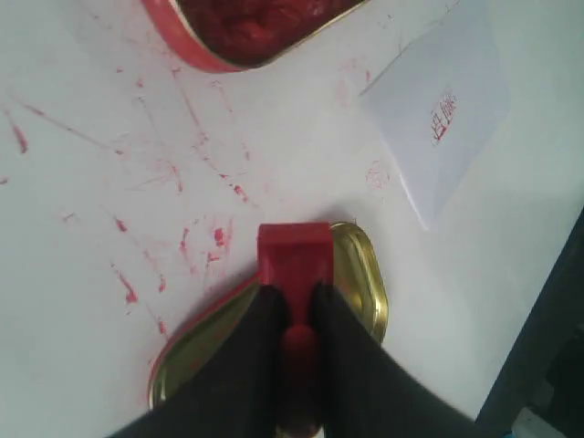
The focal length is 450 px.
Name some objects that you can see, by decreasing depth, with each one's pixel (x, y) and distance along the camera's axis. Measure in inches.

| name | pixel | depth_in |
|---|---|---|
| white paper sheet | [435, 107] | 11.2 |
| gold metal tin lid | [357, 274] | 9.6 |
| red metal tin | [170, 17] | 6.1 |

